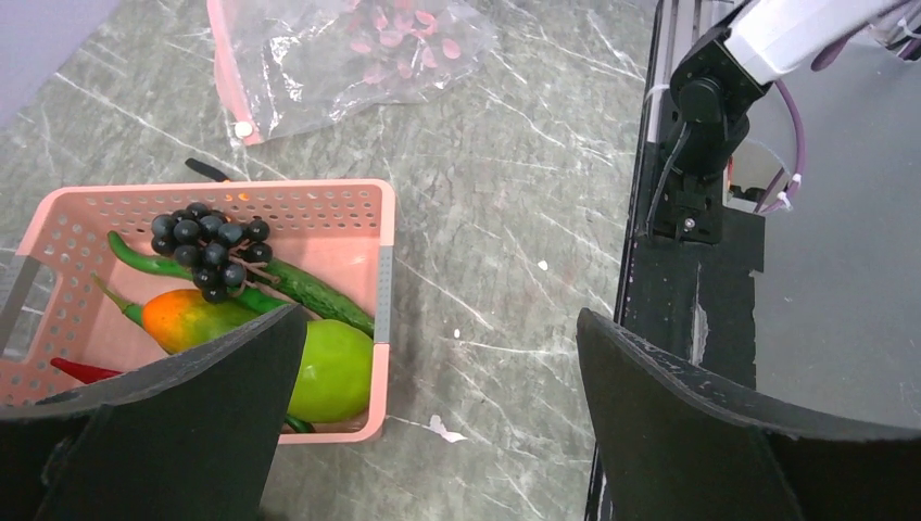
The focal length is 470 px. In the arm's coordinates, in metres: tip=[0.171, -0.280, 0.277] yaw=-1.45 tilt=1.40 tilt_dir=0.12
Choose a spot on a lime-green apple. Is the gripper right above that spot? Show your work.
Lime-green apple: pixel (331, 369)
Where the gripper would land: (457, 445)
Error right in the image ≈ -0.088 m
Error up in the image ≈ 0.038 m
Image right, in the arm's axes = (cos(yaw), sin(yaw)) = (cos(-1.45), sin(-1.45)) = (0.121, -0.993)
Image up, in the arm's axes = (-sin(yaw), cos(yaw)) = (0.993, 0.121)
Move = error right × image right + error up × image up = -0.088 × (0.121, -0.993) + 0.038 × (0.993, 0.121) = (0.027, 0.092) m
Target = tip + move = (0.171, -0.280) + (0.027, 0.092) = (0.198, -0.188) m
Distance to move = √(0.027² + 0.092²) = 0.096 m
Lined up (within 0.02 m)? 0.096 ≥ 0.02, so no
